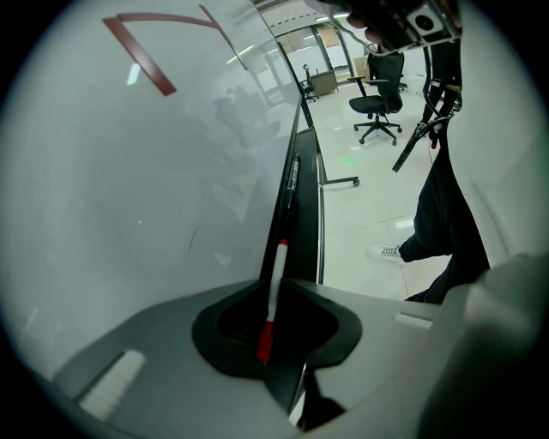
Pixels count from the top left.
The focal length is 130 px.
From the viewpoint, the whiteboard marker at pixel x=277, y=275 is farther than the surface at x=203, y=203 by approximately 0.041m.
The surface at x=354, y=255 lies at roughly 0.788m from the camera.
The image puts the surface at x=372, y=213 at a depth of 0.877m.
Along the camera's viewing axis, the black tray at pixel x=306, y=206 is 0.142m out.
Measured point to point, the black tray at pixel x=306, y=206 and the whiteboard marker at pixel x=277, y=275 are 0.080m apart.
